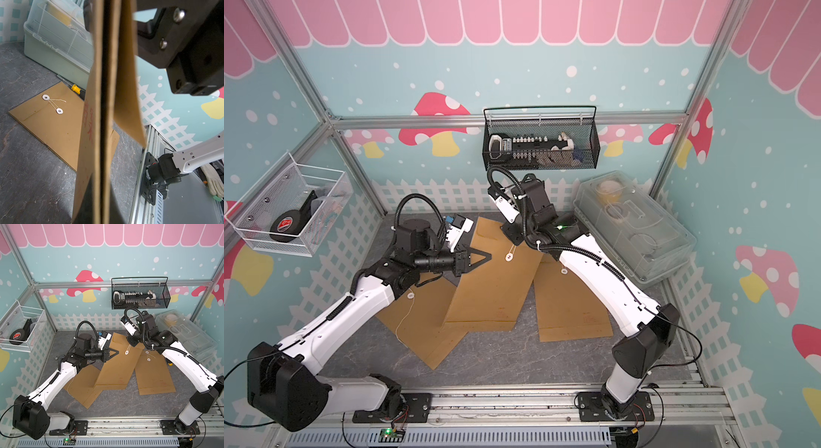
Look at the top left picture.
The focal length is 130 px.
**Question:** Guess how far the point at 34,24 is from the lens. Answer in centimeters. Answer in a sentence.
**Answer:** Along the camera's viewing axis, the point at 34,24 is 38 cm out.

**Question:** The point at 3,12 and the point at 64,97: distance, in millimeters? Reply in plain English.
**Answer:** Straight-line distance, the point at 3,12 to the point at 64,97: 335 mm.

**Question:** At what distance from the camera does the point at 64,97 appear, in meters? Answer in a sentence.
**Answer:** The point at 64,97 is at a depth of 0.48 m.

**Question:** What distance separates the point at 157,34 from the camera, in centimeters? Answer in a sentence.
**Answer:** The z-distance from the camera to the point at 157,34 is 11 cm.

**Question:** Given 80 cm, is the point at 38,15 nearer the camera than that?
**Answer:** yes

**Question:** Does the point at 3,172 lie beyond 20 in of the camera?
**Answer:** no

